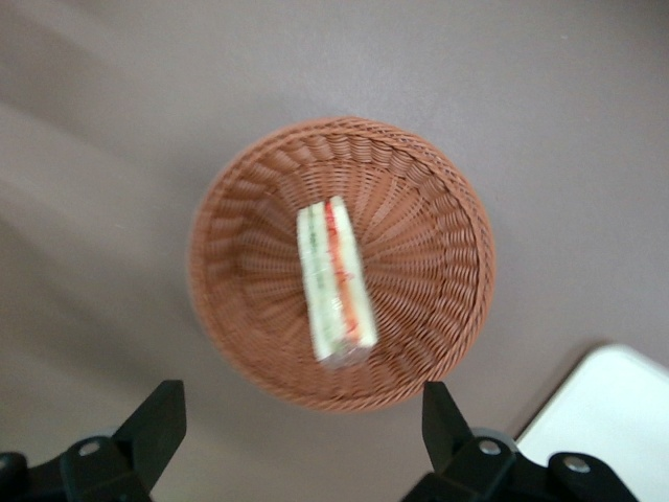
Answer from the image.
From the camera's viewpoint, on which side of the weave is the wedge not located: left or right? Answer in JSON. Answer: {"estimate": "right"}
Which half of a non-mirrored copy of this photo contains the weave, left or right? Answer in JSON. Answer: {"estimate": "right"}
